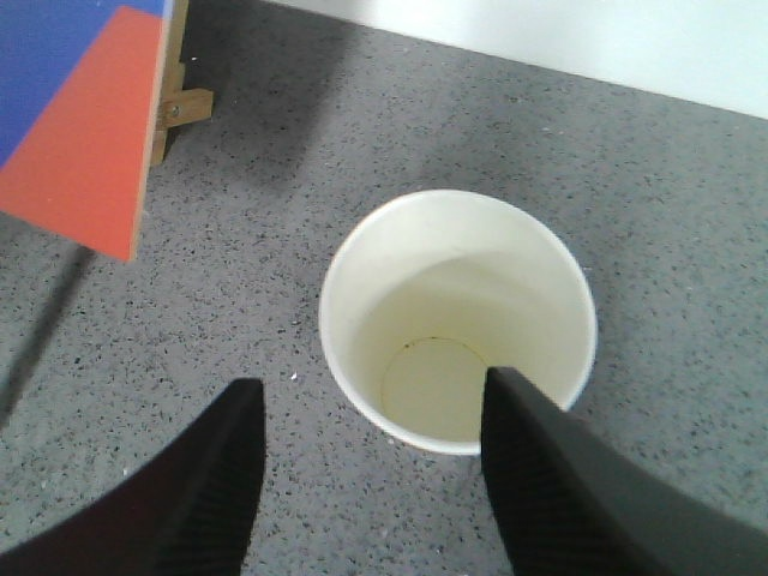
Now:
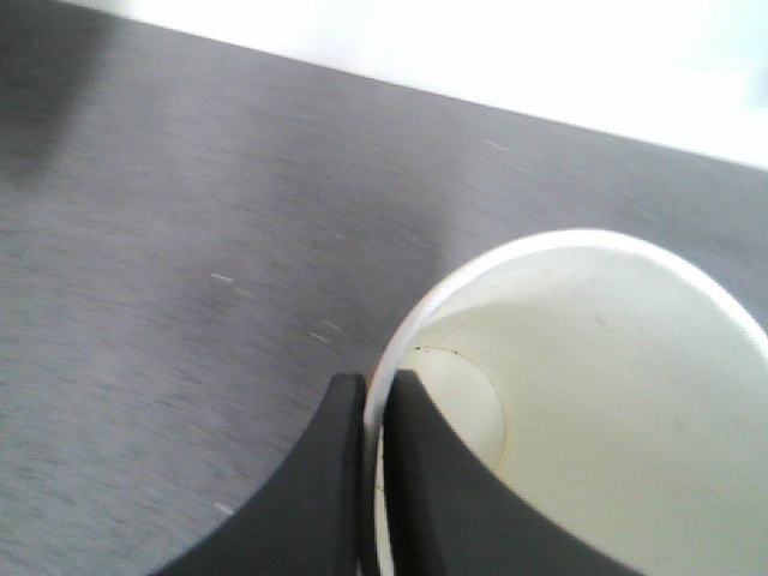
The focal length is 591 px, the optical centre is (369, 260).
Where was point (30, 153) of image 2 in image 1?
[277, 159]
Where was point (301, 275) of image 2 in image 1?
hidden
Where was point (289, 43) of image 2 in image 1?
[536, 45]
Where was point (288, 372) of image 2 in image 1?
hidden
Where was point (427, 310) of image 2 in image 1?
moved
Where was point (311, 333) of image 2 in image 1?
hidden
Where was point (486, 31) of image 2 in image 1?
out of view
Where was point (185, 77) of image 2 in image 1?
[424, 84]
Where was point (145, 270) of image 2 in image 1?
hidden
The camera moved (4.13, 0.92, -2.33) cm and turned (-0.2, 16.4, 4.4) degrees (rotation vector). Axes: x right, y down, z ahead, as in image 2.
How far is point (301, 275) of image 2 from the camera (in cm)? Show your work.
In image 1: hidden, so can't triangulate
Depth ≈ 36.8 cm
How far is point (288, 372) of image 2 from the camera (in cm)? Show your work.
In image 1: hidden, so can't triangulate
Depth ≈ 34.2 cm
